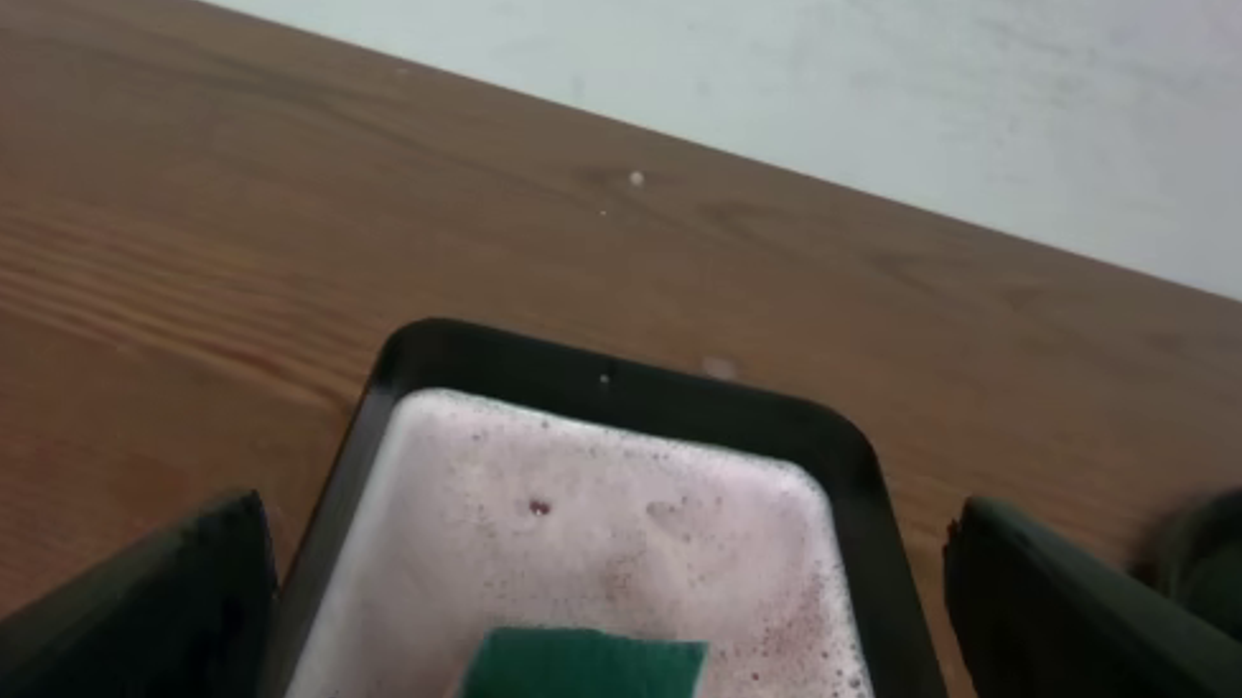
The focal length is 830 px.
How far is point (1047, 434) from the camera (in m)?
0.422
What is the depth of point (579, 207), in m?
0.489
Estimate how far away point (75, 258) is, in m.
0.344
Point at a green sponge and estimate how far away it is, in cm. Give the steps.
Position in the image: (540, 663)
Edge pixels: (472, 664), (701, 664)
Span in pixels = 701 - 472 = 229 px
Physical span ~ 6.3 cm
Distance from the camera = focal length * physical span / span in pixels = 830 * 6.3 / 229 = 22.8 cm
